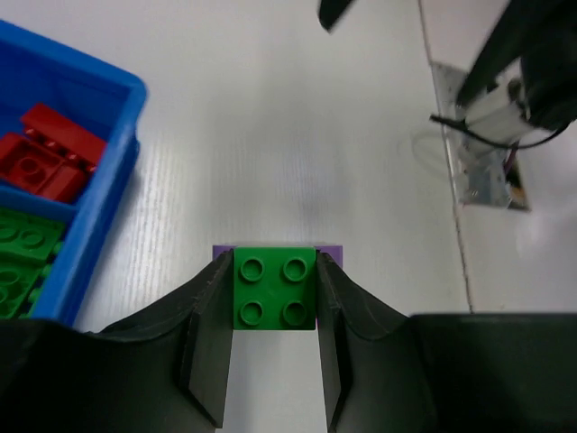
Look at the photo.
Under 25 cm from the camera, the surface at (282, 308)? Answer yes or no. yes
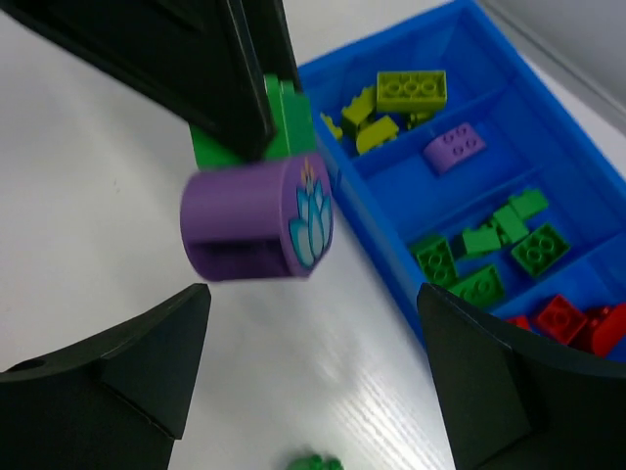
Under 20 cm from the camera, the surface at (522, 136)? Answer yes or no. no
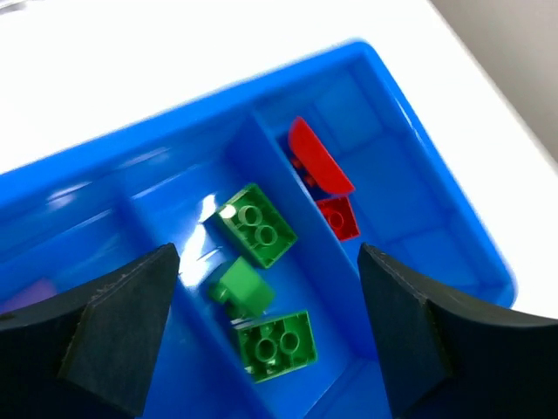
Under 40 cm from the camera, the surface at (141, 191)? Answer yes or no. yes
